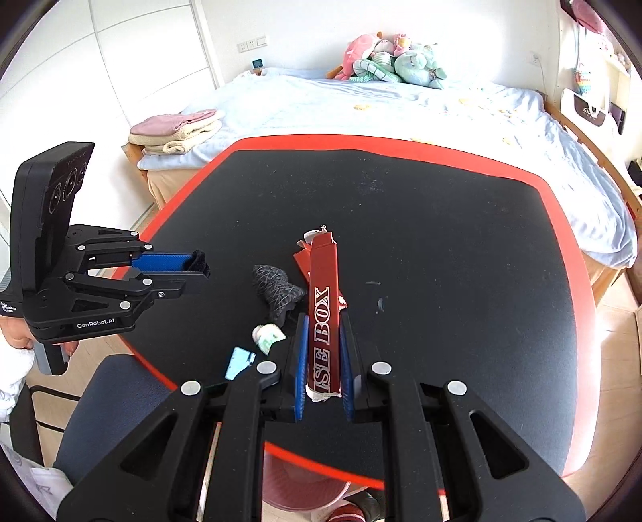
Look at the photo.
Find the distance between the spot at (508, 190) and the camera. (Unit: cm) Digits only.
30.7
The spot at (187, 371) or the spot at (330, 344): which one is farther away from the camera?
spot at (187, 371)
Does the camera see the spot at (240, 177) from a shorter distance than the spot at (194, 237)?
No
Report the point-to-point distance between the spot at (197, 89) and the spot at (508, 190). (Unit: cm) Digits only.
198.5
How far does the spot at (197, 89) lie from the point of view of this shot? (Unit: cm) Digits only.
134.5
Tell me the distance between the spot at (330, 344) and the spot at (240, 177). (Unit: cm) Digits only.
40.0
